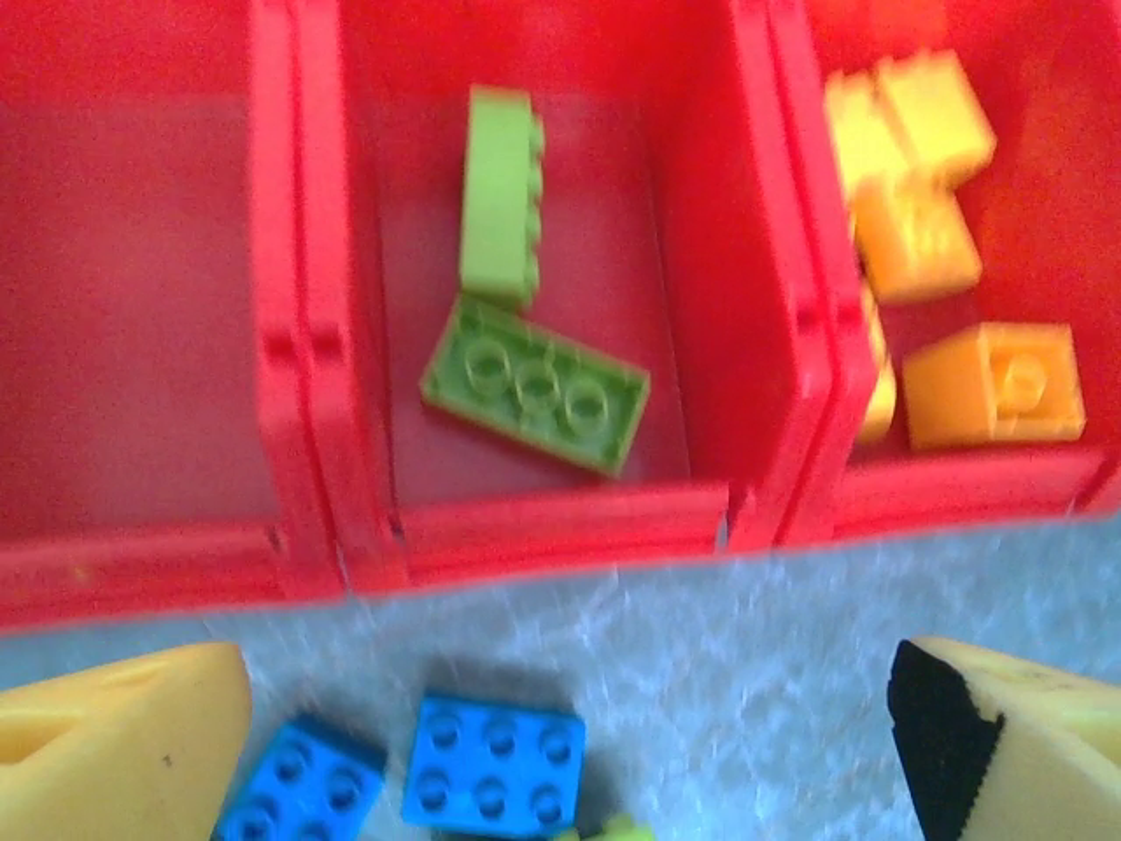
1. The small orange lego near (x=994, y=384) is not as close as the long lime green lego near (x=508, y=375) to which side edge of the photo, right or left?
left
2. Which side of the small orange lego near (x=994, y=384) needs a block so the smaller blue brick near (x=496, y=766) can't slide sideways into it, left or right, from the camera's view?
left
